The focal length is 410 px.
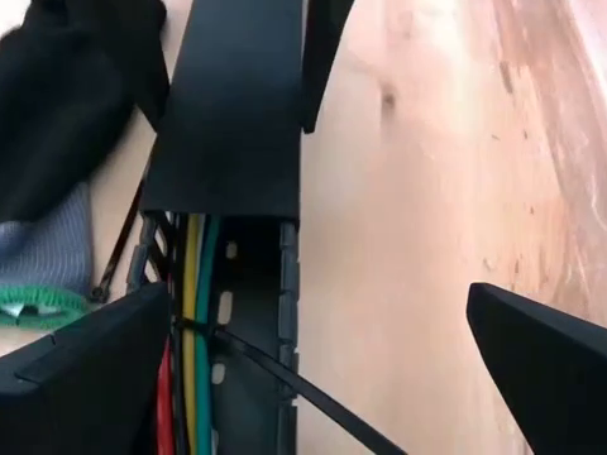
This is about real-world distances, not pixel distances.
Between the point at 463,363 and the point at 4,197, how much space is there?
0.641 feet

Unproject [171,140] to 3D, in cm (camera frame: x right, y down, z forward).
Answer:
(-4.6, -3.0, 14.1)

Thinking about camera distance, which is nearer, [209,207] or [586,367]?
[586,367]

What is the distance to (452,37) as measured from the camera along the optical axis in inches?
10.02

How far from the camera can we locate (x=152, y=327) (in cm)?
9.2

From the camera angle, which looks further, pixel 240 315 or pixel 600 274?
pixel 600 274

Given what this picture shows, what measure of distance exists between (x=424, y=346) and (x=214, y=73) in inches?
5.30

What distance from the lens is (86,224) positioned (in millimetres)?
172

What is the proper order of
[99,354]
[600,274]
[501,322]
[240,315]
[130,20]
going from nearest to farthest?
[99,354] → [501,322] → [130,20] → [240,315] → [600,274]

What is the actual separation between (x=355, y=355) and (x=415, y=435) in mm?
33

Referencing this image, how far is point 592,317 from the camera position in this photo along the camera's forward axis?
0.563 feet

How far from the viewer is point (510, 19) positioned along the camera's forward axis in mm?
267

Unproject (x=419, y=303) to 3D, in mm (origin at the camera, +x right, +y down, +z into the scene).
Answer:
(47, 31, 169)

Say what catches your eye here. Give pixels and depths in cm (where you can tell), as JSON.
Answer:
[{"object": "zip tie", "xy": [315, 396]}, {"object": "open slotted duct", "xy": [257, 273], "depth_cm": 15.9}, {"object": "cables", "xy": [190, 315]}]

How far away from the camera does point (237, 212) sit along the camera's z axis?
5.01 inches

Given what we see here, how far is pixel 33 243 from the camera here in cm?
16.0

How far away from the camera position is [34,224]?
0.530ft
